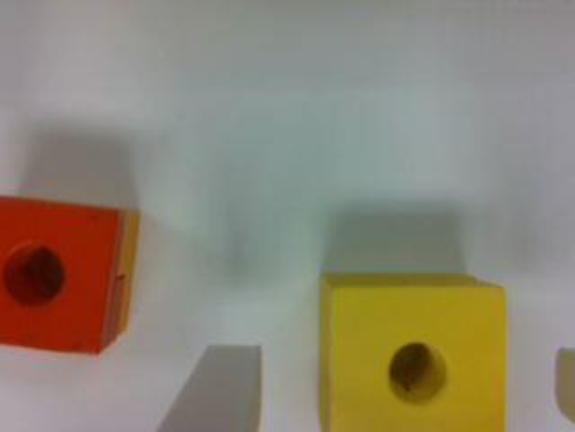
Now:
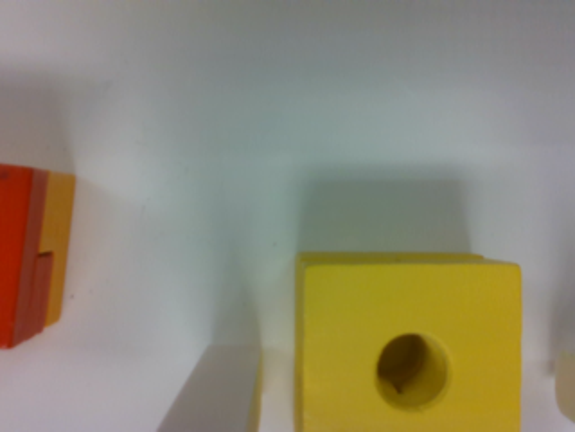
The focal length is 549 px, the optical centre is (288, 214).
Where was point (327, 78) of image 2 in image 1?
[346, 129]
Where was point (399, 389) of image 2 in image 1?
[407, 388]
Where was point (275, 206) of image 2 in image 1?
[303, 235]
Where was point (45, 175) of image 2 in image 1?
[124, 214]
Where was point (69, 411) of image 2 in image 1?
[132, 405]
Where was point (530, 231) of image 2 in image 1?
[516, 256]
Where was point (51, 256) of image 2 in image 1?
[123, 278]
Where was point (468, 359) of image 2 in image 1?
[462, 363]
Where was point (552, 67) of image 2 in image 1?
[534, 120]
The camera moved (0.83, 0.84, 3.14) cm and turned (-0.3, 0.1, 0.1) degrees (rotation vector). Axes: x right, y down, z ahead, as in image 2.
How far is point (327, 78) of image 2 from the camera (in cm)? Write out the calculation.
Same point in image 1: (346, 129)
Lens distortion: small
With the camera's turn undone = (346, 129) rotated by (0.3, -0.1, -0.1) degrees = (345, 126)
Shift in y = 126 - 78 = 48 px
Pixels from centre = 126 - 214 = -88 px
Depth = (focal length * move down - pixels from centre * move ahead) / shift = (549 * 0.84 - (-88) * 3.14) / 48 = (461.16 - (-276.32)) / 48 = 737.48 / 48 = 15.4 cm
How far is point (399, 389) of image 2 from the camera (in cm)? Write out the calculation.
Same point in image 1: (407, 388)
Lens distortion: small
With the camera's turn undone = (407, 388) rotated by (0.3, -0.1, -0.1) degrees = (406, 385)
Shift in x = 406 - 399 = 7 px, too small to triangulate
Estimated depth ~ 13.7 cm
